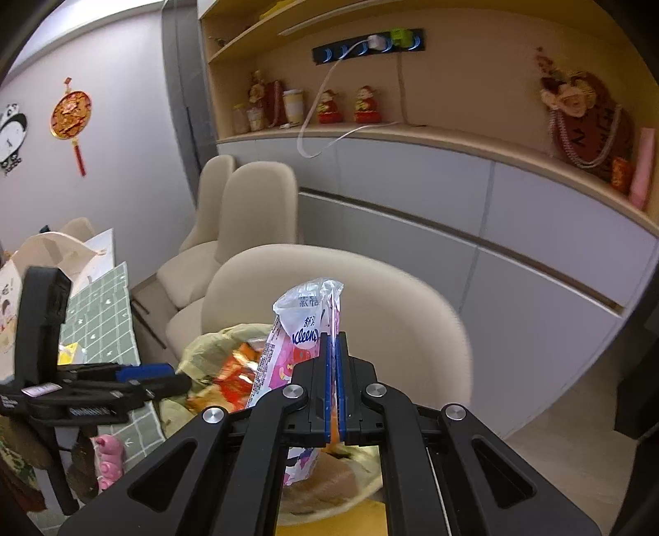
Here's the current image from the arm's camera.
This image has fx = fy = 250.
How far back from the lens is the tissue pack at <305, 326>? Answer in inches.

5.5

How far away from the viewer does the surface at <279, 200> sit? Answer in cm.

68.1

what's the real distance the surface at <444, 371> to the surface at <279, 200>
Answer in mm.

610

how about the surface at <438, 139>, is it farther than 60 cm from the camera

No

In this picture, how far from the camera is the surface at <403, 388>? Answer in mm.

240

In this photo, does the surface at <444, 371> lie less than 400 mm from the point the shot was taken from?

Yes

